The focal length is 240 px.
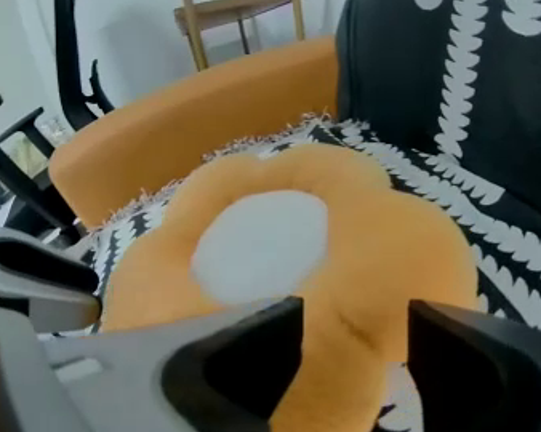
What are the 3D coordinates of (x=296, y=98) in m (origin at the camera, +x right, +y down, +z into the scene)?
(0.037, -0.201, 0.391)

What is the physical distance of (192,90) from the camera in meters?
0.363

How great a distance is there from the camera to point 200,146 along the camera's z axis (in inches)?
15.86

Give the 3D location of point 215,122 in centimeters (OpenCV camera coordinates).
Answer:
(-9.4, -14.6, 38.8)

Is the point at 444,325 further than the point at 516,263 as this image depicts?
No

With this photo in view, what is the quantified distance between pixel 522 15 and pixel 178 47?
1189 millimetres

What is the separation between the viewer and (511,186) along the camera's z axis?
0.168 meters

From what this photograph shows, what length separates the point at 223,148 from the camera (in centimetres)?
41.2

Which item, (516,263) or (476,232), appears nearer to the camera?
(516,263)

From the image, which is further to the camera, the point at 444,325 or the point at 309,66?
the point at 309,66

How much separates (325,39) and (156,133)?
0.325 m

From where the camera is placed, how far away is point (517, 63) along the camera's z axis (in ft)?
0.365

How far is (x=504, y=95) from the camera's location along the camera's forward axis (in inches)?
5.35

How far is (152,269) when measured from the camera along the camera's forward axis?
0.679 ft

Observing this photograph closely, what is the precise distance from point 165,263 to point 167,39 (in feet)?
3.687

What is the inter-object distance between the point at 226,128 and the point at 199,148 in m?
0.054

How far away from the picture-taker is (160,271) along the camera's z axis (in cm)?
20.2
